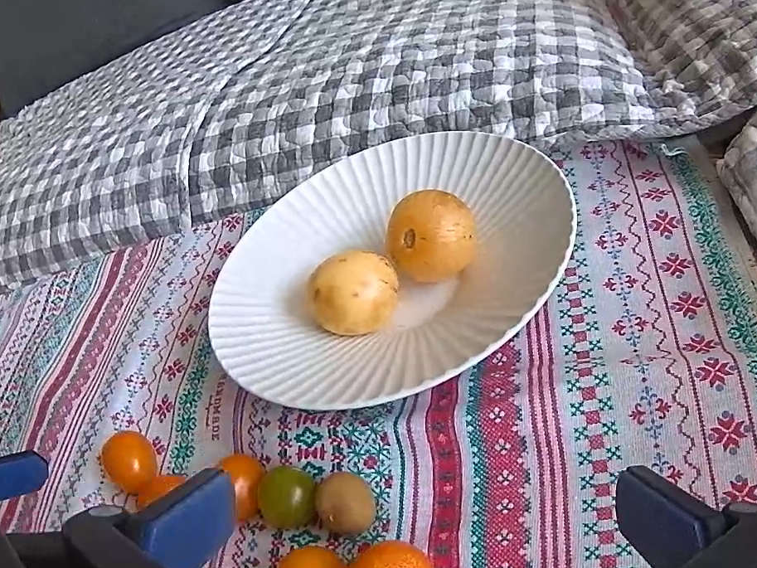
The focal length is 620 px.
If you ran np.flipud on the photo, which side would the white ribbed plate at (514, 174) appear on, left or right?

Right.

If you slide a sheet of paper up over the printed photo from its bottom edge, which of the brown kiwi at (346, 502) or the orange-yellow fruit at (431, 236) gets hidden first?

The brown kiwi.

